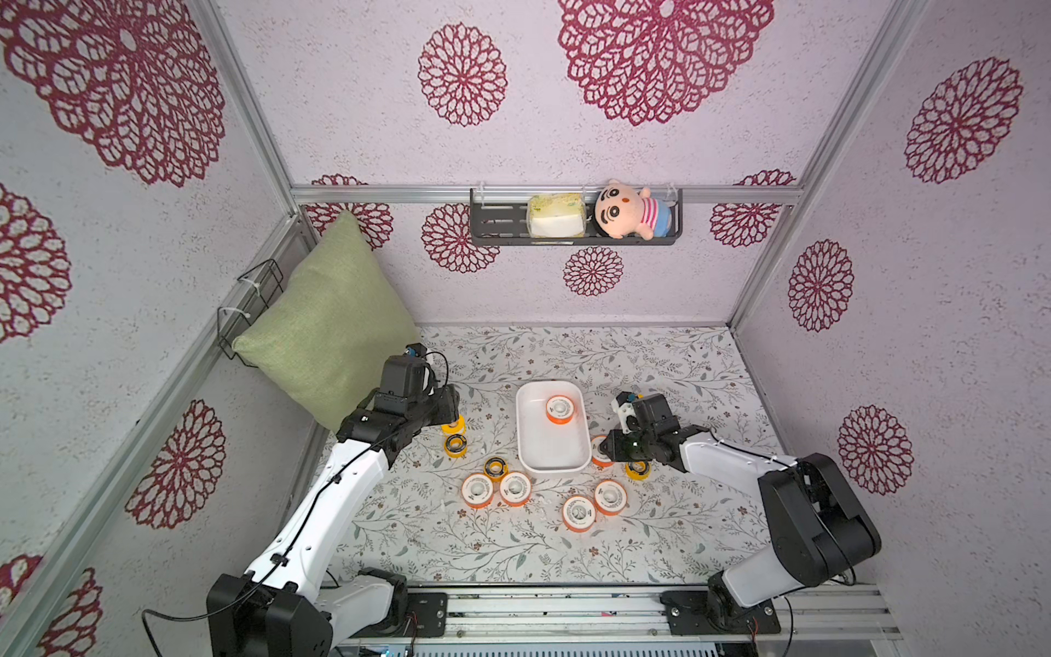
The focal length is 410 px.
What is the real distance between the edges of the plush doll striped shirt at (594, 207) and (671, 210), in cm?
17.2
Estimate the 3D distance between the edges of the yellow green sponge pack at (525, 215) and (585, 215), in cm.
13.6
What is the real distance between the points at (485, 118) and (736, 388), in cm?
90.2
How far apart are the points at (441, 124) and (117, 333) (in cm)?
66.6
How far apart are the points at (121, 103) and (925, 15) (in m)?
1.264
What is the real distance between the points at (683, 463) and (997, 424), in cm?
43.7
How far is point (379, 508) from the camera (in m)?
0.887
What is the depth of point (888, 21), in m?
0.719
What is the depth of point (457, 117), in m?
0.845
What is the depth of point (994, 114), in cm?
58.6
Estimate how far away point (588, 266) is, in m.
1.146
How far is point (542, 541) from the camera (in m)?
0.843
